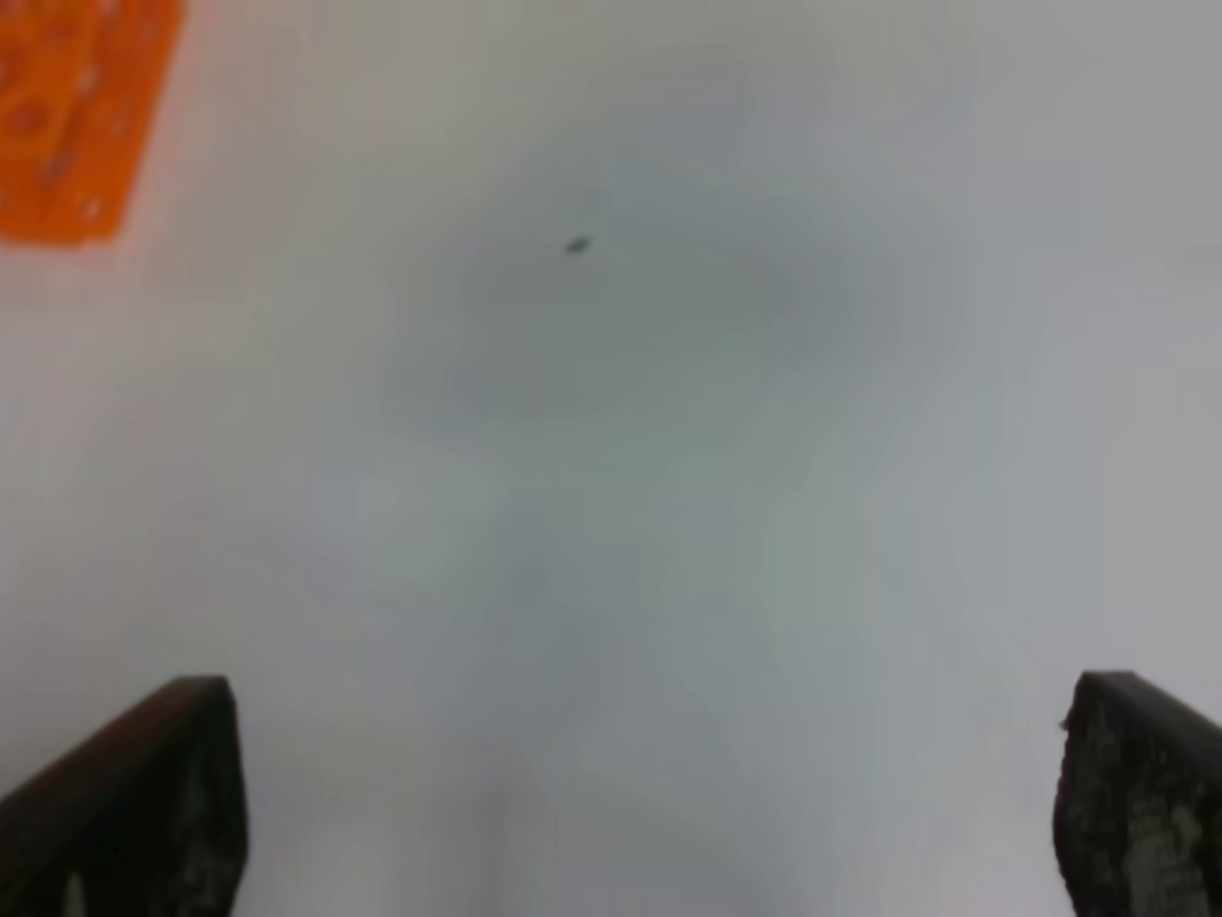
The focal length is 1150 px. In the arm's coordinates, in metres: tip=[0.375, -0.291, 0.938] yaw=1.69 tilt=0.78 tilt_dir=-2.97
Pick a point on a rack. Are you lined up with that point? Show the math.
Rack: pixel (67, 113)
Spot straight below the gripper: (665, 868)
Offset right in the image ≈ -0.182 m
Offset up in the image ≈ 0.221 m
Image right, in the arm's axes = (cos(yaw), sin(yaw)) = (cos(1.69), sin(1.69)) = (-0.119, 0.993)
Image up, in the arm's axes = (-sin(yaw), cos(yaw)) = (-0.993, -0.119)
Move = offset right × image right + offset up × image up = -0.182 × (-0.119, 0.993) + 0.221 × (-0.993, -0.119) = (-0.198, -0.207) m
Target = tip + move = (0.375, -0.291) + (-0.198, -0.207) = (0.177, -0.498) m
Length of the move = √((-0.198)² + (-0.207)²) = 0.286 m
Lined up (within 0.02 m)? 0.286 ≥ 0.02, so no
